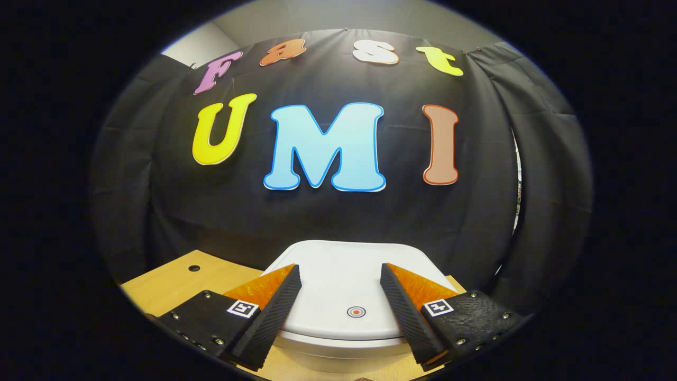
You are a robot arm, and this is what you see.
Judging from the image, how far is the spot at <295, 73> from the closed white bin @ <344, 296>? Answer in a sentence. The estimated distance from the closed white bin @ <344, 296> to the spot at <295, 73> is 68.7 cm.
In this photo, does the closed white bin @ <344, 296> lie less than 7 cm from the point the shot was taken from? Reply YES or NO. NO
Estimate the distance that separates the spot at <450, 268> and the spot at <383, 78>. Answer in a sentence. Measured in 3D, the distance from the spot at <450, 268> to the spot at <383, 78> is 82.6 cm.
Depth check: which is nearer the camera, the spot at <450, 268> or the spot at <383, 78>? Answer in a sentence. When the spot at <450, 268> and the spot at <383, 78> are compared by distance to the camera, the closer is the spot at <383, 78>.
How far is the spot at <295, 73> from me, looking through this camera? Answer in a sentence. Along the camera's viewing axis, the spot at <295, 73> is 43.1 cm out.
The spot at <315, 256> is it farther from camera than the spot at <285, 80>? Reply YES or NO. NO
what depth is the spot at <355, 156> at
Answer in a sentence. In camera coordinates, the spot at <355, 156> has a depth of 43.0 cm.
